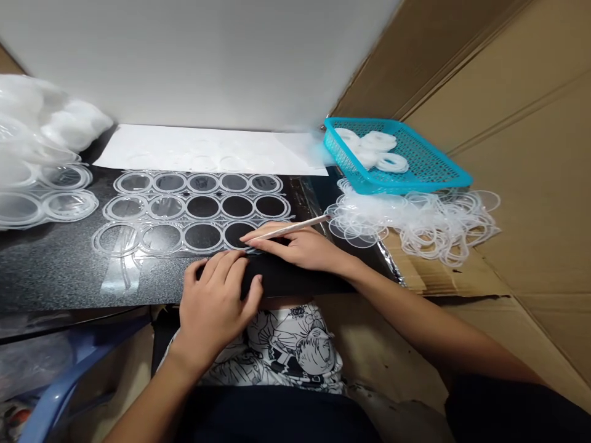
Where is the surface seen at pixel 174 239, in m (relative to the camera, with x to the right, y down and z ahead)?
(-0.185, 0.039, 0.262)

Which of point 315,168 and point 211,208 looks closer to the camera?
point 211,208

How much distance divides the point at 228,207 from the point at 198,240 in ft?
0.321

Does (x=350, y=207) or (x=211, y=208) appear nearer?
(x=211, y=208)

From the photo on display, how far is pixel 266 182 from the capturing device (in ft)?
1.276

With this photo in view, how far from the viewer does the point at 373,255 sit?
379mm

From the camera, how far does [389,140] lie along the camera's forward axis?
0.541 meters

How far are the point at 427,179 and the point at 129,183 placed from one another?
60.4 cm

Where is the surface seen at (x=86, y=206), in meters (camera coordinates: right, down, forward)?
(-0.336, -0.032, 0.234)

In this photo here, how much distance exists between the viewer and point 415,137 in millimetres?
510

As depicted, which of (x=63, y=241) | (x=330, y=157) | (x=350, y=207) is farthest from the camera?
(x=330, y=157)

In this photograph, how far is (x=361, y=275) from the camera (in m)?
0.279

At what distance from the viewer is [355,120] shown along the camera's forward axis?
51.4 centimetres

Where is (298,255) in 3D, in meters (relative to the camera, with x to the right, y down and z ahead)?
(0.001, 0.059, 0.266)

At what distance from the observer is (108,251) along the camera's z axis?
0.719ft

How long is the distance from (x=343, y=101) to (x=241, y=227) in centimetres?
44.2

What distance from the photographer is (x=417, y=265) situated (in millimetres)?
386

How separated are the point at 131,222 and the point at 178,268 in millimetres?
128

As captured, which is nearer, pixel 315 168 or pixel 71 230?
pixel 71 230

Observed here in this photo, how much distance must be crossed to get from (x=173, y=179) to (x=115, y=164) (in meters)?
0.118

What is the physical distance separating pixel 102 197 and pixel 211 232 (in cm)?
21.0

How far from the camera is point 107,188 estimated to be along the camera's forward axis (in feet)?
0.866

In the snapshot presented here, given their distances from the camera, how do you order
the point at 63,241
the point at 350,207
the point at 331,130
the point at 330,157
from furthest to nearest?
the point at 330,157 > the point at 331,130 > the point at 350,207 > the point at 63,241
